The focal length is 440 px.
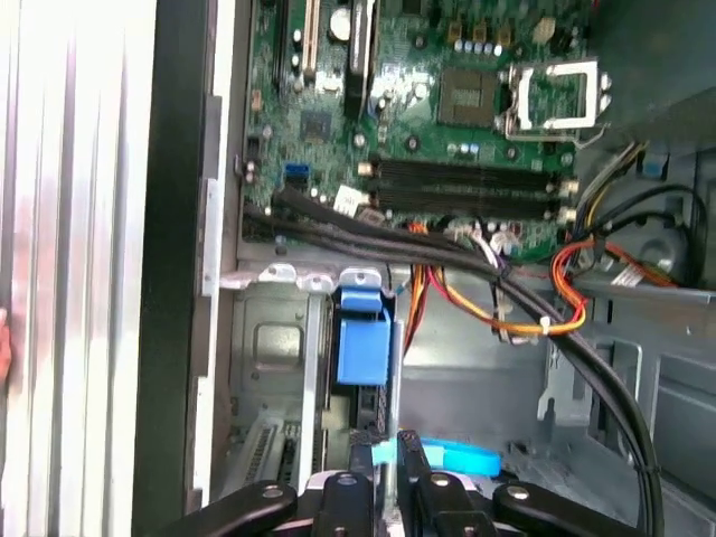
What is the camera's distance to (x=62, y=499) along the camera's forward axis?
335 mm

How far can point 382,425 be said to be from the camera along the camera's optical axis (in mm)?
194

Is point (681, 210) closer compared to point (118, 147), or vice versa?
point (118, 147)

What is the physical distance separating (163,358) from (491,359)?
0.263 meters

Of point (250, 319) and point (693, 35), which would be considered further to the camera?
point (250, 319)

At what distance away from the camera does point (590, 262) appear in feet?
1.047

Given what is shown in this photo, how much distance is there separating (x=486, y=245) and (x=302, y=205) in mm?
125

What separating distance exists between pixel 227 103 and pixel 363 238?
110 millimetres

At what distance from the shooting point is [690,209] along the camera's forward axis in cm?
34.7

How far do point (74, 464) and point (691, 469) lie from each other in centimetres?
42.2

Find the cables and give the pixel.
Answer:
[526, 303]

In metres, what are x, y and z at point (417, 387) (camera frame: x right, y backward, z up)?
(0.047, -0.348, -0.090)

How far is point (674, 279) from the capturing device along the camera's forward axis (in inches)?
13.41

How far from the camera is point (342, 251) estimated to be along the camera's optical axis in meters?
0.256

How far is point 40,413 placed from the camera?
330 mm

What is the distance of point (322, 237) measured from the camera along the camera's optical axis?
25.6 cm

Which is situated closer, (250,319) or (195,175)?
(195,175)

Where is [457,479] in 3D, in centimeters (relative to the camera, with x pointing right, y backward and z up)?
(2.5, -11.2, -5.2)
